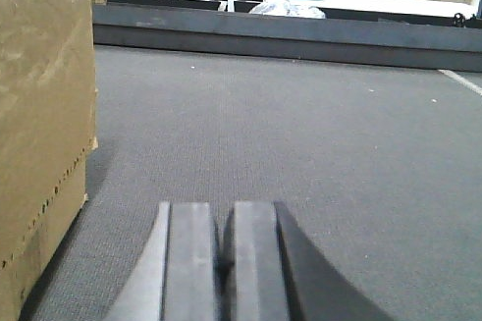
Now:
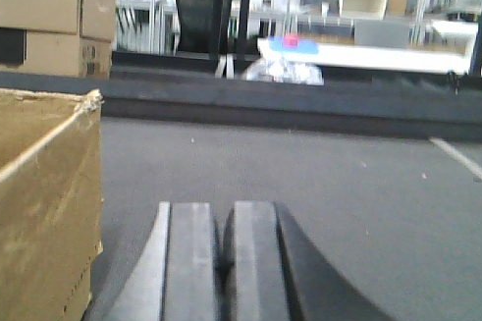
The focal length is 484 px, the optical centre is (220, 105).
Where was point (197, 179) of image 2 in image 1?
[198, 100]
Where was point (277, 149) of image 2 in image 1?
[281, 76]
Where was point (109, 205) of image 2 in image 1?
[106, 121]
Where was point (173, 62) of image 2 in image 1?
[172, 2]
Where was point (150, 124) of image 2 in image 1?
[149, 53]
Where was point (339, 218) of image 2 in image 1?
[346, 135]
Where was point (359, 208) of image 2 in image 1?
[367, 127]
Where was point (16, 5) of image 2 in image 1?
out of view
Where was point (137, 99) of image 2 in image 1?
[135, 27]
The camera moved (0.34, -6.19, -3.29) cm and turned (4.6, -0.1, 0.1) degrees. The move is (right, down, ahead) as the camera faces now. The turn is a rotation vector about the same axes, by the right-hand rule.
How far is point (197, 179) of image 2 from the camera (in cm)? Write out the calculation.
In image 1: (198, 100)
Lens distortion: small
With the camera's turn undone = (198, 100) rotated by (-4.6, 0.1, -0.1) degrees = (199, 139)
Shift in y = 139 - 179 = -40 px
Pixels from centre = 139 - 105 = 34 px
Depth = (focal length * move down - pixels from centre * move ahead) / shift = (484 * (-6.19) - 34 * (-3.29)) / (-40) = (-2995.96 - (-111.86)) / (-40) = -2884.1 / (-40) = 72.1 cm
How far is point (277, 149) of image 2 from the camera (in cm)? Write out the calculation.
In image 1: (281, 76)
Lens distortion: small
With the camera's turn undone = (281, 76) rotated by (-4.6, 0.1, -0.1) degrees = (282, 115)
Shift in y = 115 - 149 = -34 px
Pixels from centre = 115 - 105 = 10 px
Depth = (focal length * move down - pixels from centre * move ahead) / shift = (484 * (-6.19) - 10 * (-3.29)) / (-34) = (-2995.96 - (-32.9)) / (-34) = -2963.06 / (-34) = 87.1 cm
